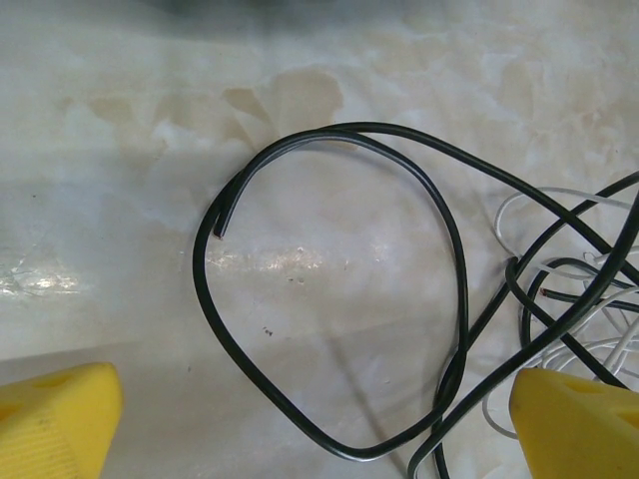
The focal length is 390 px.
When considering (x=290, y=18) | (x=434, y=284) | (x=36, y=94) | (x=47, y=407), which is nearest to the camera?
(x=47, y=407)

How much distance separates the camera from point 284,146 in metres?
0.119

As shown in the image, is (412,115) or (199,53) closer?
(199,53)

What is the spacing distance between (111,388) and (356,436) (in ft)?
0.264

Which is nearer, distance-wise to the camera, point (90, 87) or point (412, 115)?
point (90, 87)

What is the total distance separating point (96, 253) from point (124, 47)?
56 millimetres

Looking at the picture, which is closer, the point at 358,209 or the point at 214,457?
the point at 214,457

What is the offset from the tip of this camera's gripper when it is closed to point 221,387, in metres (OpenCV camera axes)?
(-0.027, 0.008, 0.020)

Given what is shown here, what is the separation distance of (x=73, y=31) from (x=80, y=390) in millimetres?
89

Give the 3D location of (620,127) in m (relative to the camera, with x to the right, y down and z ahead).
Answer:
(0.158, -0.059, 0.199)

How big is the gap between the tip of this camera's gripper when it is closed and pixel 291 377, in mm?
31

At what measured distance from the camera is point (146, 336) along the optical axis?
106 millimetres

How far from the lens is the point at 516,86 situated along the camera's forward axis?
168mm

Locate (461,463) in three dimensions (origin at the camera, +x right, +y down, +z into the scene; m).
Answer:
(0.058, 0.085, 0.150)

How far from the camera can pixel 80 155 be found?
0.331 ft

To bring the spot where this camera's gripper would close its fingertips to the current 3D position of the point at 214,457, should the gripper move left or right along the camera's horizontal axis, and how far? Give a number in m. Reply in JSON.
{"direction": "left", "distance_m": 0.029}

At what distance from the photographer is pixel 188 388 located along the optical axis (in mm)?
110

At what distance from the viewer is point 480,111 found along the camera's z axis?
0.522 ft

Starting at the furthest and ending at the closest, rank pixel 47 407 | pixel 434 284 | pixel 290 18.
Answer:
pixel 434 284, pixel 290 18, pixel 47 407

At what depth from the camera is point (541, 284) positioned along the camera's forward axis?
0.171 m

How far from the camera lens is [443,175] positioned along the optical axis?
0.493 feet

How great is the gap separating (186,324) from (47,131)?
0.061 m

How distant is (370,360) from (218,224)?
0.069 metres

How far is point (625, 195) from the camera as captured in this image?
0.199 meters

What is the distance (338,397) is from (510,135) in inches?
5.05

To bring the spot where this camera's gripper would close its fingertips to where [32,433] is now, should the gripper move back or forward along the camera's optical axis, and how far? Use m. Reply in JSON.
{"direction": "back", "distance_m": 0.027}

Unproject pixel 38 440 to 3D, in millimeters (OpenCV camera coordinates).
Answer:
(-48, 35, 69)
